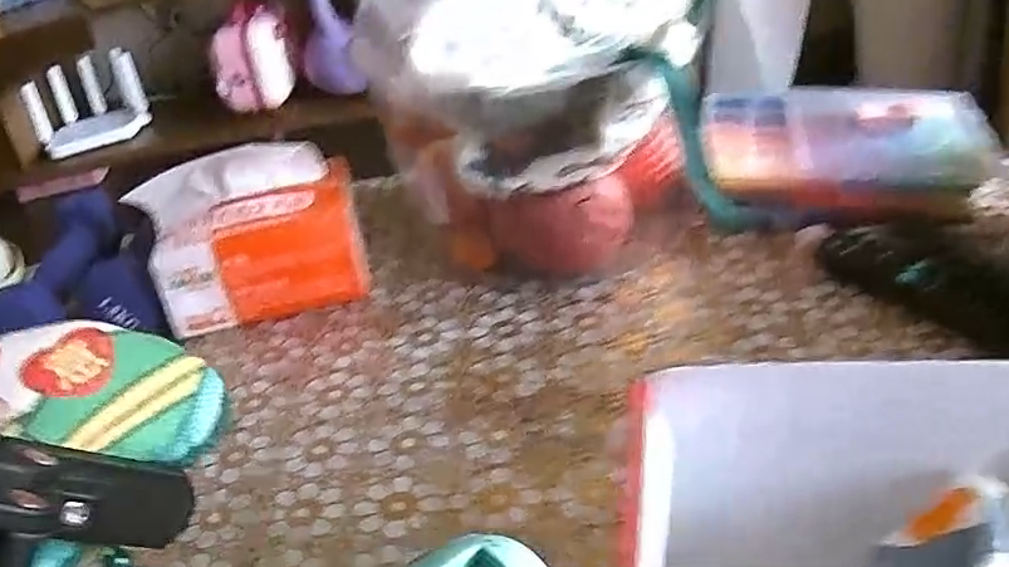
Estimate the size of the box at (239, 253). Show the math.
Real size ≈ 13.4 cm
Edges: (153, 273), (357, 227)
Apparent size = √((357 - 153)² + (273 - 227)²) = 209 px
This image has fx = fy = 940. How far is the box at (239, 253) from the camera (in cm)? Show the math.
Distance = focal length × real size / apparent size = 940 × 13.4 / 209 = 60.3 cm
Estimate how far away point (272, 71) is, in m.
1.74
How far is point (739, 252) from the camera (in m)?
0.58
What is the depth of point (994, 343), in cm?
46.3
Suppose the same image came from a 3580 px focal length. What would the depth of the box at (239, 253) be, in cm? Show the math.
Distance = focal length × real size / apparent size = 3580 × 13.4 / 209 = 229.5 cm
